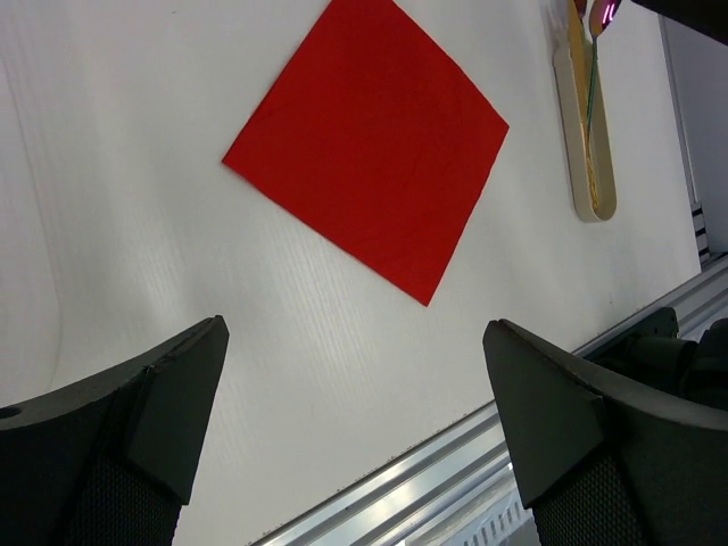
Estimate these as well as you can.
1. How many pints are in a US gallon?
There are 8 US pints in a US gallon.
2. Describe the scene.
A red square piece of material lies on a white table, with a narrow beige tray holding a few slender utensils nearby. Two black gripper fingers reach in from the bottom of the view, and metal rails run along the table's edge.
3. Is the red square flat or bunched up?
The red square is lying flat.
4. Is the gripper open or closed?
It's open.
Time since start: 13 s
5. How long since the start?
13 seconds
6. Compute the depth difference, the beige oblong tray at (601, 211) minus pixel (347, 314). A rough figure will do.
0.14 m
